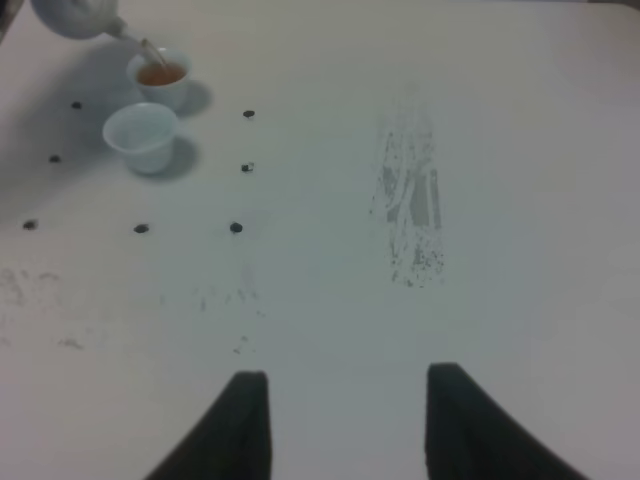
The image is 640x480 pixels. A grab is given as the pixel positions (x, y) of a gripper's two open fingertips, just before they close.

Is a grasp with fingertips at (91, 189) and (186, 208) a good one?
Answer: No

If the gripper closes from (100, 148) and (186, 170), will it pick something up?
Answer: Yes

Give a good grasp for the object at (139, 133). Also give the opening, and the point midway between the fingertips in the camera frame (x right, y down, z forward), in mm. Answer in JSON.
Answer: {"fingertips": [[99, 164], [196, 140]], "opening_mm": 80, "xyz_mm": [-145, -74, 510]}

